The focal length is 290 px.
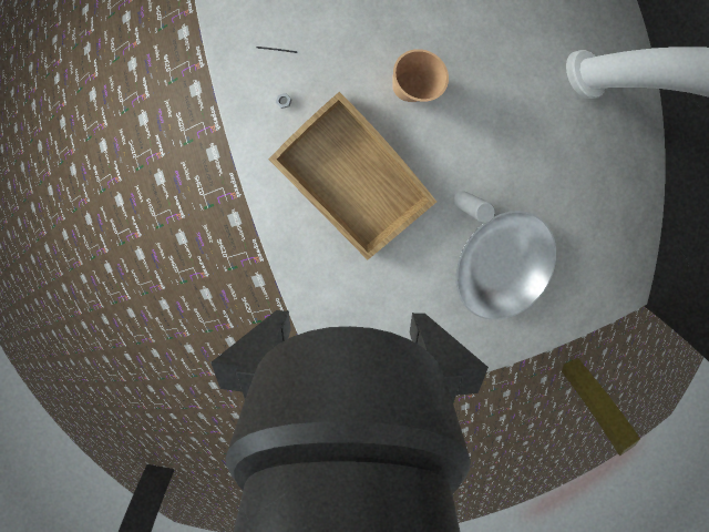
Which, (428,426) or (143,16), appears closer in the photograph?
(428,426)

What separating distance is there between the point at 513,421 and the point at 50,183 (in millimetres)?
3368

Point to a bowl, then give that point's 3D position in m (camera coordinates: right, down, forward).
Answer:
(505, 265), at (0.262, -0.001, 0.464)

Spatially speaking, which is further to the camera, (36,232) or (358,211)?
(36,232)

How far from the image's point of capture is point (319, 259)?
458 millimetres

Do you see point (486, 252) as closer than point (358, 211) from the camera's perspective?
No

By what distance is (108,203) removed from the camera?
1047 millimetres

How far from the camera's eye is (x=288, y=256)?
0.455 meters

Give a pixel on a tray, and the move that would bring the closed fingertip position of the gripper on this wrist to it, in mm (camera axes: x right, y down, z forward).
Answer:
(352, 176), offset (0, -159, 241)

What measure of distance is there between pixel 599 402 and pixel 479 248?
1.605 m

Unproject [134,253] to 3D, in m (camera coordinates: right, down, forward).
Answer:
(-1.071, -0.062, 1.154)

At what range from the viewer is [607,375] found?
5.311 feet

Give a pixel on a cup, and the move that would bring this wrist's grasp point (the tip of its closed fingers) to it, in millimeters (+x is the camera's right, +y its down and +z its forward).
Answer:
(419,77), offset (93, -296, 182)

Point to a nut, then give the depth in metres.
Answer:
(280,96), 0.350 metres

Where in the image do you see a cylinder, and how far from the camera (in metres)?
(474, 206), 0.349 metres

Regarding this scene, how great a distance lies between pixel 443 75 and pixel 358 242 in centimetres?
25.2

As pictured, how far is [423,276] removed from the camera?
18.63 inches

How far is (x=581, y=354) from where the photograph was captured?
1.483m

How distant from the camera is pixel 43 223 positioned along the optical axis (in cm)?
105.2

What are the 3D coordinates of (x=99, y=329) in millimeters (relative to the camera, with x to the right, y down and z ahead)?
(-1629, 406, 1346)

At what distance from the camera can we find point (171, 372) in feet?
4.790

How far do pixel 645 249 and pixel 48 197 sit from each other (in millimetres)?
2551
